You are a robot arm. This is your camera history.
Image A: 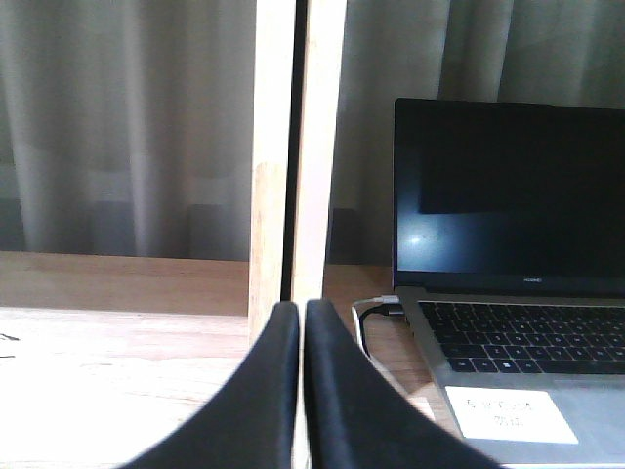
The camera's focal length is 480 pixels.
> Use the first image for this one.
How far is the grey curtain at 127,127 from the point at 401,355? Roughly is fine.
About 445 mm.
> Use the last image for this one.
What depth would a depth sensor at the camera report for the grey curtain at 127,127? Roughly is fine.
About 629 mm.
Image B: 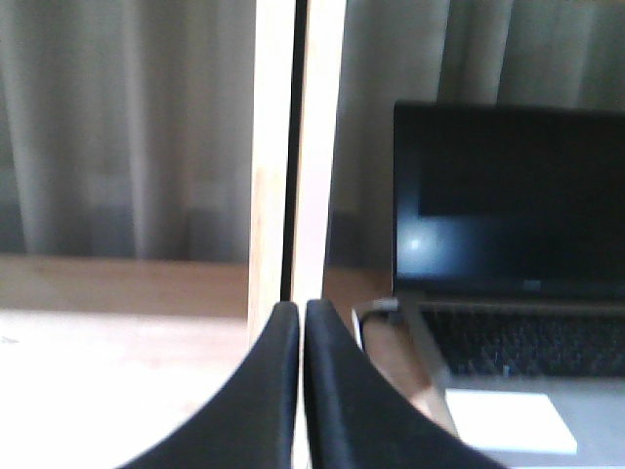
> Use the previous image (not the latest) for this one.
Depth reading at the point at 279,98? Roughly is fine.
About 233 mm.
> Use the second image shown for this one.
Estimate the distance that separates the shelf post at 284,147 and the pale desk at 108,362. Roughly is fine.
About 271 mm.
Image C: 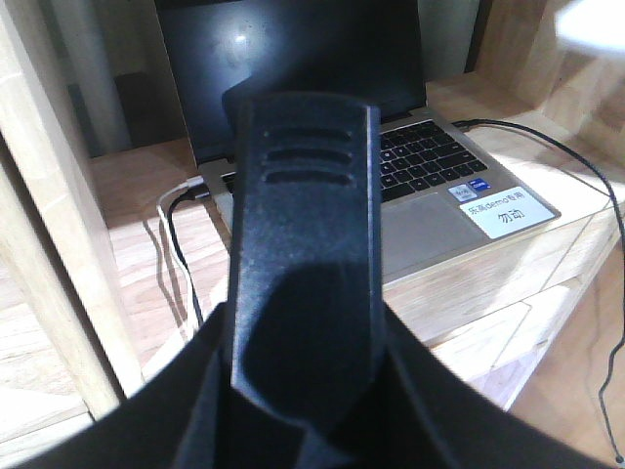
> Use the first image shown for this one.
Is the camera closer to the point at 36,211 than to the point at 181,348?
Nope.
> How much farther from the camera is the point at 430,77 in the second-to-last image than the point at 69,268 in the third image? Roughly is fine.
329 mm.
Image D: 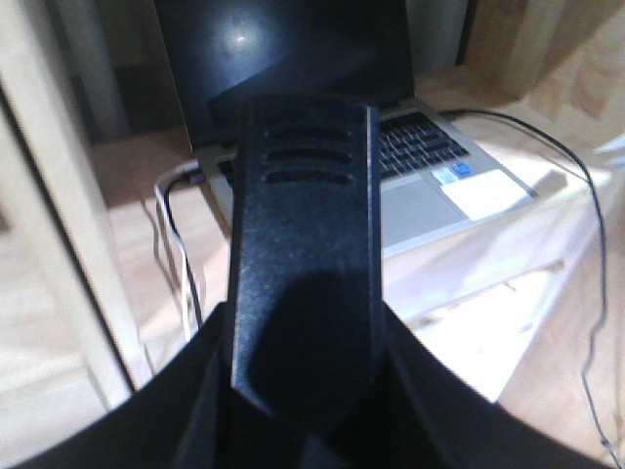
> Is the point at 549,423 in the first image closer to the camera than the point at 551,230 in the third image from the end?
Yep.
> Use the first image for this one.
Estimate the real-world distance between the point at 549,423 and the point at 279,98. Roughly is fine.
About 304 mm.
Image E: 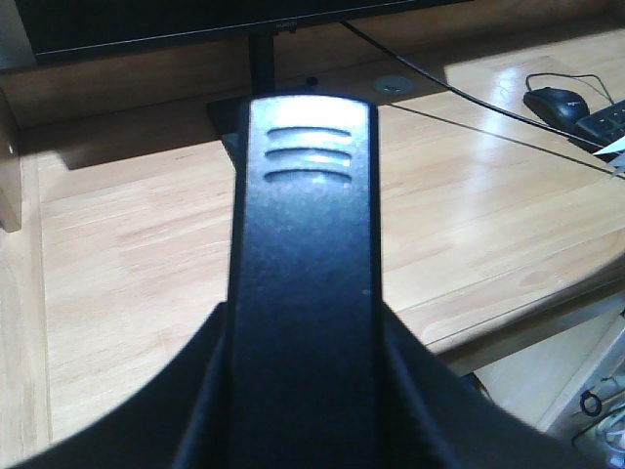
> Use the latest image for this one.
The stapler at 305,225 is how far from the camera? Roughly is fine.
About 100 mm.
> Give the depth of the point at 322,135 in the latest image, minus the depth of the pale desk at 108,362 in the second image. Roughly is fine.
-295 mm.
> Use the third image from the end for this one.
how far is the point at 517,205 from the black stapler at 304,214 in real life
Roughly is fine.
About 448 mm.
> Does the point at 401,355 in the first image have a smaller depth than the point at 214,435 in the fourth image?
Nope.
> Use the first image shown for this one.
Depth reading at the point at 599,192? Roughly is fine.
About 530 mm.
